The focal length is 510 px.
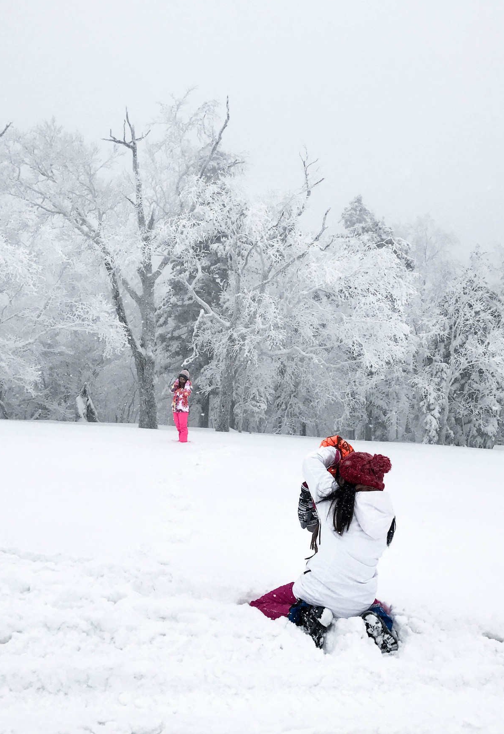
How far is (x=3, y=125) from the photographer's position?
18.2 metres

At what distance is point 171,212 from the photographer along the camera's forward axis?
18.0 metres

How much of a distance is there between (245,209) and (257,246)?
1347mm

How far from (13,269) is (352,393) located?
629 inches

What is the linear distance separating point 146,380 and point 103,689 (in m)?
15.6

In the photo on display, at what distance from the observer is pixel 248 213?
16.8 meters

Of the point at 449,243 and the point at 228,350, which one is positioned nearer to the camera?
the point at 228,350

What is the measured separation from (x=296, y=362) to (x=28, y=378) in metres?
11.8

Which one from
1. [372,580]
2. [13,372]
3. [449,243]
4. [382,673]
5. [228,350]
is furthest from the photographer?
[449,243]

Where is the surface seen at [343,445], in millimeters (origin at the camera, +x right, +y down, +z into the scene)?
(731, 623, 4163)

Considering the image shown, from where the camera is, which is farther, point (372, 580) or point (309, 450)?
point (309, 450)

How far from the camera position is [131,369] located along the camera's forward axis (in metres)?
34.3

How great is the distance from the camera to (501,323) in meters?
25.3

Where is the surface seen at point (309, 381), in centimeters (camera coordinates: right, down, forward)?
(266, 67, 2421)

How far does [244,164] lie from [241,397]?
10.9 meters

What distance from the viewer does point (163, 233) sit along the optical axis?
16.5m

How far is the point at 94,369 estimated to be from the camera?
31.0m

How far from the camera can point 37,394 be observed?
27.5 m

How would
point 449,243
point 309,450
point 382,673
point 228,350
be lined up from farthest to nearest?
point 449,243 → point 228,350 → point 309,450 → point 382,673

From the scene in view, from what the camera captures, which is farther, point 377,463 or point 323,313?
point 323,313

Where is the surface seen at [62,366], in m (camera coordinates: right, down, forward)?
(-11.37, -0.04, 30.60)

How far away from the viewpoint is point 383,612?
388 centimetres

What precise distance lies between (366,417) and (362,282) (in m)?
10.3
